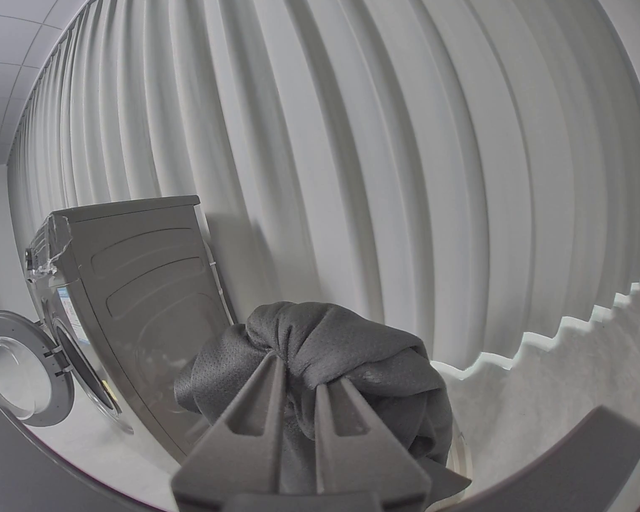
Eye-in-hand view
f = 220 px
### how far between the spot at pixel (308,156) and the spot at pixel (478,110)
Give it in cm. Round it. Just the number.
57

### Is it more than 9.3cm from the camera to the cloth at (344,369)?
no

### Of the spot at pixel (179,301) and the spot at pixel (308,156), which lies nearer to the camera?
spot at pixel (179,301)

